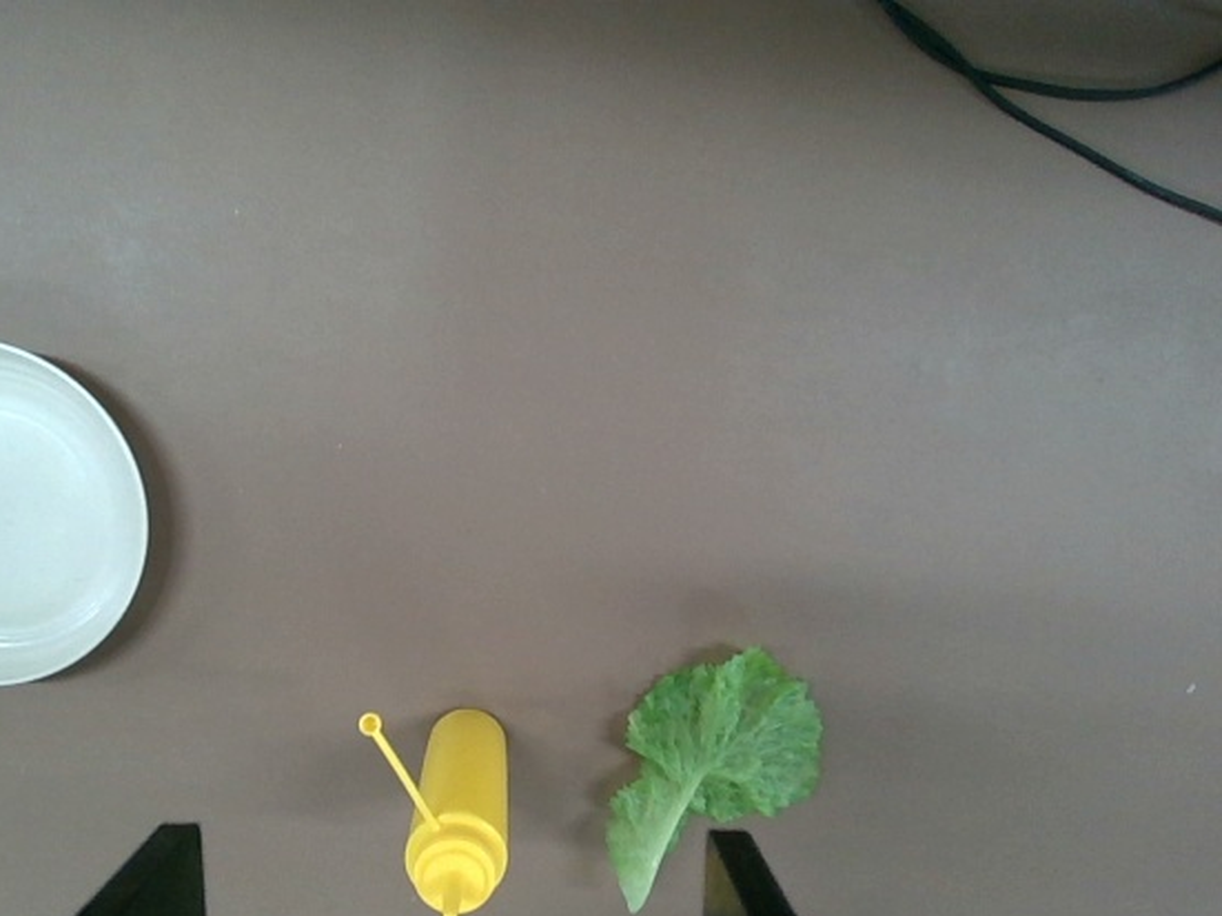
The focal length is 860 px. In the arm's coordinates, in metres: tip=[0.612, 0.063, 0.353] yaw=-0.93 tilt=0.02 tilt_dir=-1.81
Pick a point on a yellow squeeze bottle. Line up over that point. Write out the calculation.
Yellow squeeze bottle: pixel (455, 855)
Where the gripper would land: (486, 559)
Offset right in the image ≈ -0.013 m
Offset up in the image ≈ -0.110 m
Image right, in the arm's axes = (cos(yaw), sin(yaw)) = (cos(-0.93), sin(-0.93)) = (0.598, -0.802)
Image up, in the arm's axes = (-sin(yaw), cos(yaw)) = (0.802, 0.598)
Move = offset right × image right + offset up × image up = -0.013 × (0.598, -0.802) + (-0.110) × (0.802, 0.598) = (-0.096, -0.055) m
New position = tip + move = (0.612, 0.063) + (-0.096, -0.055) = (0.516, 0.008) m
Length of the move = √((-0.096)² + (-0.055)²) = 0.111 m
Lined up already (within 0.02 m)? 0.111 ≥ 0.02, so no
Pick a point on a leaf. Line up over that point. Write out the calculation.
Leaf: pixel (726, 737)
Where the gripper would land: (486, 559)
Offset right in the image ≈ 0.142 m
Offset up in the image ≈ -0.106 m
Image right, in the arm's axes = (cos(yaw), sin(yaw)) = (cos(-0.93), sin(-0.93)) = (0.598, -0.802)
Image up, in the arm's axes = (-sin(yaw), cos(yaw)) = (0.802, 0.598)
Move = offset right × image right + offset up × image up = 0.142 × (0.598, -0.802) + (-0.106) × (0.802, 0.598) = (0.000, -0.177) m
New position = tip + move = (0.612, 0.063) + (0.000, -0.177) = (0.612, -0.114) m
Length of the move = √(0.000² + (-0.177)²) = 0.177 m
Lined up already (within 0.02 m)? 0.177 ≥ 0.02, so no
